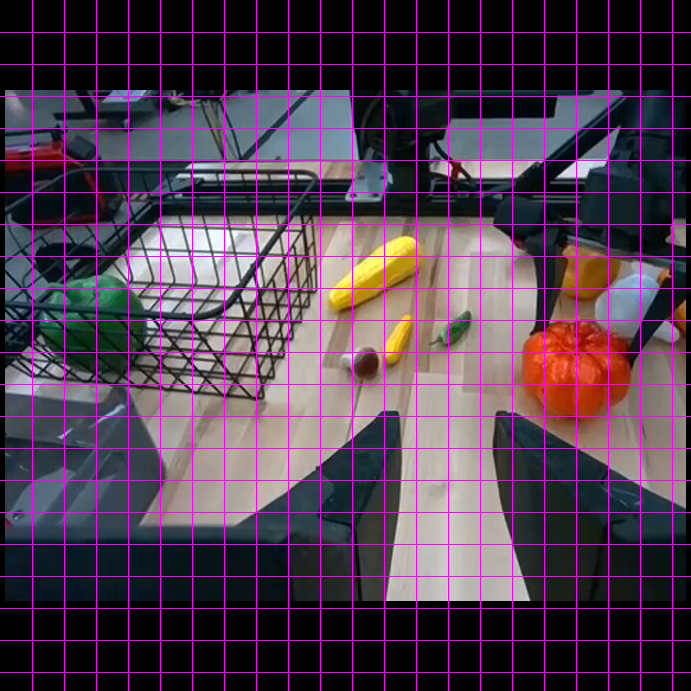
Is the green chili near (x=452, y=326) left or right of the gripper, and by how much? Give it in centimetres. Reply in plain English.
Best guess: 3.2cm right.

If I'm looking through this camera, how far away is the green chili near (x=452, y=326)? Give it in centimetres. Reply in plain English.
I'd estimate 43.1cm.

